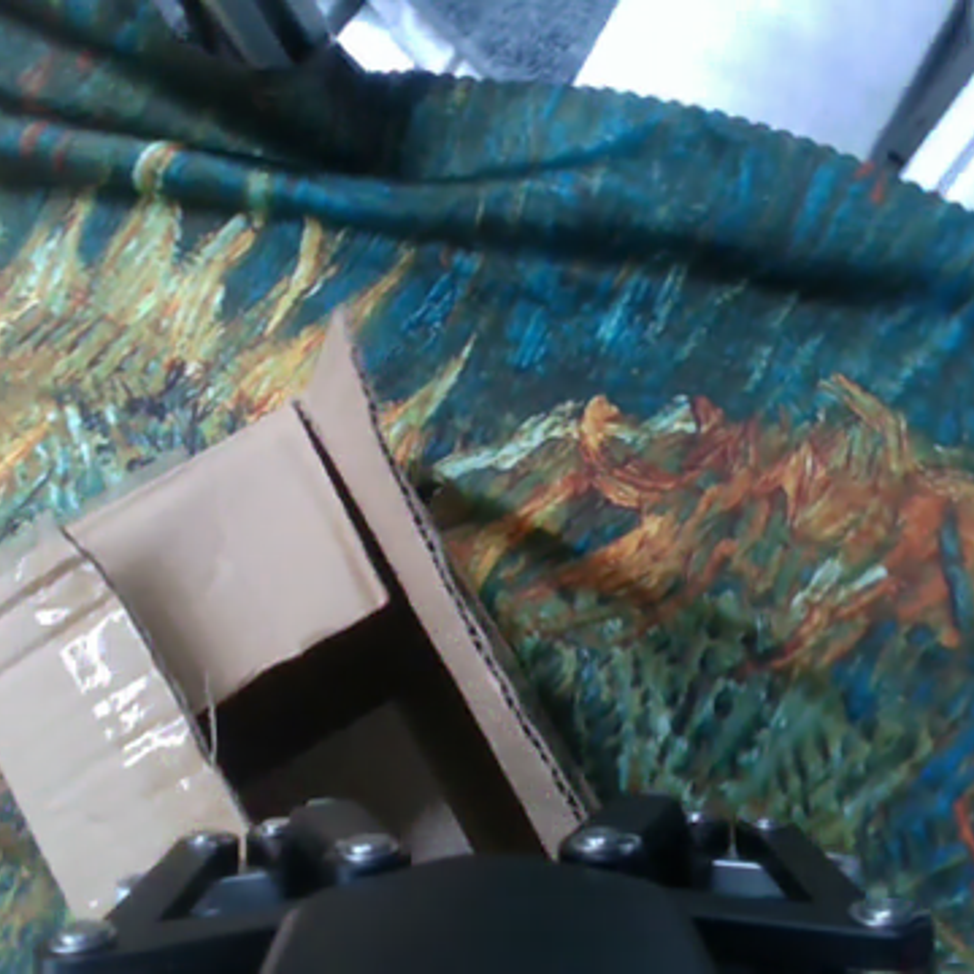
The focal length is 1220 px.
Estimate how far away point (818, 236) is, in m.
0.41
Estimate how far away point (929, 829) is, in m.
0.42
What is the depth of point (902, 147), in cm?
43.4
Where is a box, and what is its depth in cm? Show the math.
Position in the image: (223, 653)
Edge pixels: (21, 808), (452, 581)
Size in the image = √((452 − 21)² + (808 − 581)²) = 487 px
Real size ≈ 12.3 cm
Distance from the camera = focal length × real size / size in the image = 1220 × 12.3 / 487 = 30.8 cm
